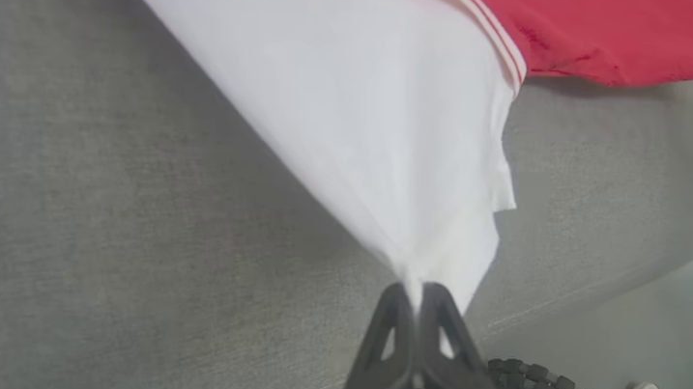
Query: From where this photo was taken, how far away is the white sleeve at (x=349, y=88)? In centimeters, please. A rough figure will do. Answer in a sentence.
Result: The camera is 13 centimetres from the white sleeve at (x=349, y=88).
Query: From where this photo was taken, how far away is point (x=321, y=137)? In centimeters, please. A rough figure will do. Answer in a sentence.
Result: The camera is 12 centimetres from point (x=321, y=137).
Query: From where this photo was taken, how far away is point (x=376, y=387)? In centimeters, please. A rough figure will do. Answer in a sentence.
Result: The camera is 7 centimetres from point (x=376, y=387).
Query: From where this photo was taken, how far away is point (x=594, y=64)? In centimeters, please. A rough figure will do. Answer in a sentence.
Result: The camera is 25 centimetres from point (x=594, y=64).
